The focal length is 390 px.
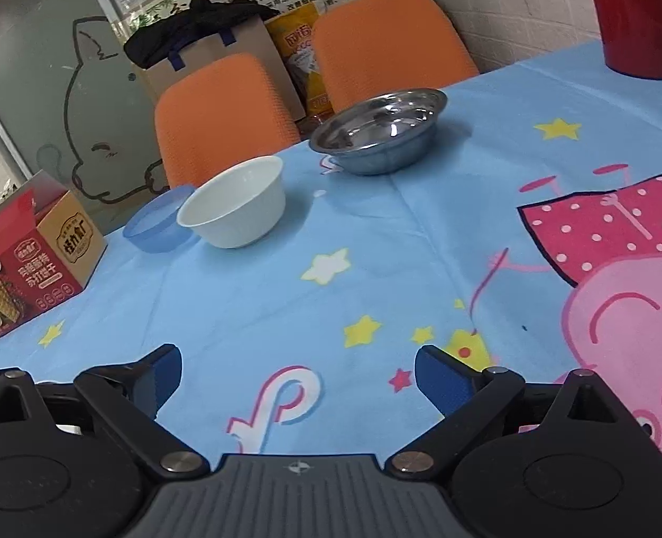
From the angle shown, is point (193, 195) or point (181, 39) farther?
point (181, 39)

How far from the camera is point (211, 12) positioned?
970 millimetres

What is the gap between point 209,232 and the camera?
329 millimetres

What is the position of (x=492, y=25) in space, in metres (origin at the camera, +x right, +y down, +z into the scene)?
(0.444, -0.636, 0.841)

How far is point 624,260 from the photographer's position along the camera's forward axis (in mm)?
179

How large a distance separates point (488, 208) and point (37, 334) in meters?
0.53

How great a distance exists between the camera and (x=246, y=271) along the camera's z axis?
0.33 m

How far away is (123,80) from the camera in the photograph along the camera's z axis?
3.998 feet

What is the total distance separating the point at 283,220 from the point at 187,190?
148 millimetres

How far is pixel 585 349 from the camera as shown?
15.7cm

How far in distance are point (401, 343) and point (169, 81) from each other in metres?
1.18

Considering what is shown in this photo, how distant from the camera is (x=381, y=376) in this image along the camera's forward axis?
0.646ft

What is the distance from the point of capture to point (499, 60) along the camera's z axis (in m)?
0.92

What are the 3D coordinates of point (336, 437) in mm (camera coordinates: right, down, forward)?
(4, 81, 179)

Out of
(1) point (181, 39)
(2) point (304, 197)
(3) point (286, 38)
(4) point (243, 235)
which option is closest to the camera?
(4) point (243, 235)

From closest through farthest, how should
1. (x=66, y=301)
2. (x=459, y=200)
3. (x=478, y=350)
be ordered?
(x=478, y=350), (x=459, y=200), (x=66, y=301)

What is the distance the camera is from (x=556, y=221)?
225 mm

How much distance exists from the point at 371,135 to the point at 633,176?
0.26 metres

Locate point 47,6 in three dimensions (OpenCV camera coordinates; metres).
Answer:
(-1.073, -1.007, 0.966)

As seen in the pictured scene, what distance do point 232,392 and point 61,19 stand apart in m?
1.61

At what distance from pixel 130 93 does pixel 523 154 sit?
1.44 meters

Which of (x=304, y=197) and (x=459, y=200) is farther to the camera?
(x=304, y=197)

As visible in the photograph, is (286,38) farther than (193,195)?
Yes
